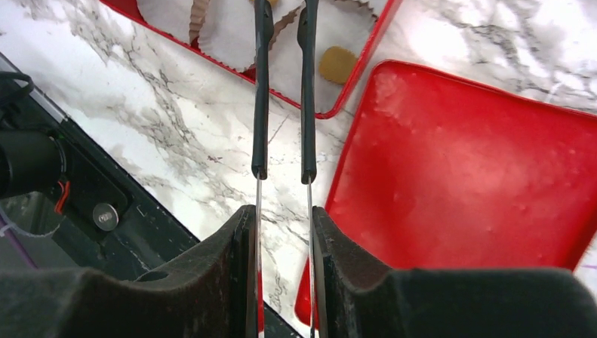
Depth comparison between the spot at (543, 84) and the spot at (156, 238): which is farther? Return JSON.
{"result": "spot at (156, 238)"}
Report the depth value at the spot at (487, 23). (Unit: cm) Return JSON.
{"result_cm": 24.7}
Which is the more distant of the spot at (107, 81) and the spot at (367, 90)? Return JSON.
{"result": "spot at (107, 81)"}
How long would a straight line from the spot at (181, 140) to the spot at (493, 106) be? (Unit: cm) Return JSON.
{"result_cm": 27.0}
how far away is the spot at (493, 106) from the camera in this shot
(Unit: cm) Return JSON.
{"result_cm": 25.4}
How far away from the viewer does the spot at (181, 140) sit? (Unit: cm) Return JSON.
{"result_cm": 31.1}
